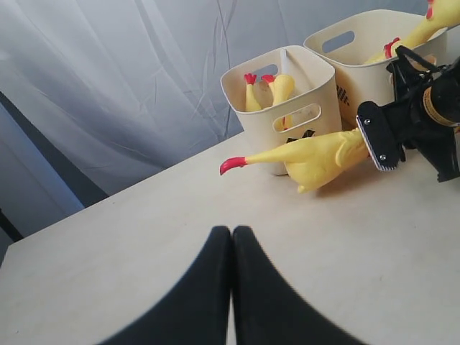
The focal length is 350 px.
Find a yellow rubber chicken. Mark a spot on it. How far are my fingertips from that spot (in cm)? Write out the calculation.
Where the fingertips would meet: pixel (234, 250), depth ≈ 12.0 cm
Yellow rubber chicken: pixel (315, 159), depth ≈ 52.3 cm
Forward = object depth - fingertip depth = 52.3 - 12.0 = 40.3 cm
Right of the fingertips ≈ 12.5 cm
Down from the fingertips ≈ -2.6 cm
Distance = √(forward² + right² + down²) = √(40.3² + 12.5² + (-2.6)²) = 42.3 cm
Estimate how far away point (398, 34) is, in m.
0.69
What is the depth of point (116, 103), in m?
0.90
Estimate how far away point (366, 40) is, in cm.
77.1
